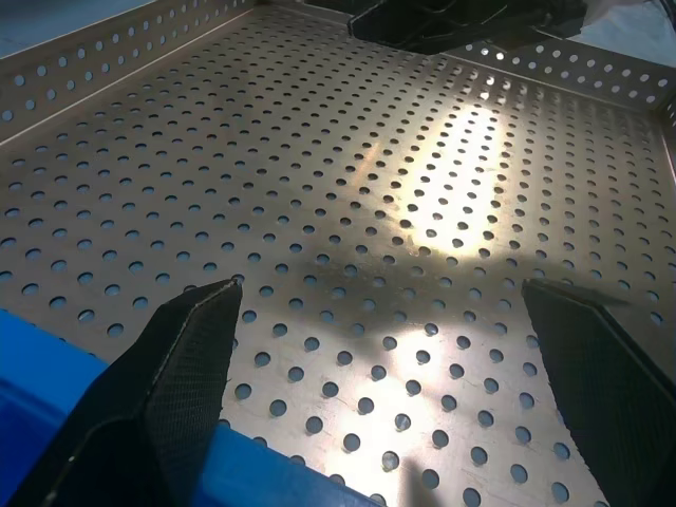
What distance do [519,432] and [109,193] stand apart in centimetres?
23.4

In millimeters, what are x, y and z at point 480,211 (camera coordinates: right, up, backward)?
(85, 27, -249)

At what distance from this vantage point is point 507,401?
0.170 meters

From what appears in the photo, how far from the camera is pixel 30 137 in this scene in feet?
0.827

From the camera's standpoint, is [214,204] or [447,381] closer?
[447,381]

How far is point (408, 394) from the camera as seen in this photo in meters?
0.169

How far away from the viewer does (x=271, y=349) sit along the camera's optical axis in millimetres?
176

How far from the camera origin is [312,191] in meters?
0.244

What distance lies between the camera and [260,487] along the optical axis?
8.6 cm

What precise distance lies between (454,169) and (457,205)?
36 millimetres

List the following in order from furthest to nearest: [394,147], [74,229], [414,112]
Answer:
[414,112]
[394,147]
[74,229]

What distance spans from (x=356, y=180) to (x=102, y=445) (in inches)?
8.50

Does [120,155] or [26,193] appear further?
[120,155]

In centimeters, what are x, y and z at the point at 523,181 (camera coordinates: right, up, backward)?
(12.4, 5.1, -27.6)

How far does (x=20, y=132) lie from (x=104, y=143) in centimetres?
5.0

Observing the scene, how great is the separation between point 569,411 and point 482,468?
0.085m

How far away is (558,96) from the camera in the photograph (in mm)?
368

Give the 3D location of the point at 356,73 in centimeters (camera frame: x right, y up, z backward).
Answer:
(1.5, 15.5, -34.8)

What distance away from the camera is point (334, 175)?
25.6 cm

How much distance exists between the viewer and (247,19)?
394 millimetres

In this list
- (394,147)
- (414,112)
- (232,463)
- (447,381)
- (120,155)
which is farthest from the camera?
(414,112)

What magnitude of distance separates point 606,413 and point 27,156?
299 mm

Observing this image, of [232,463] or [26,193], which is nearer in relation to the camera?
[232,463]
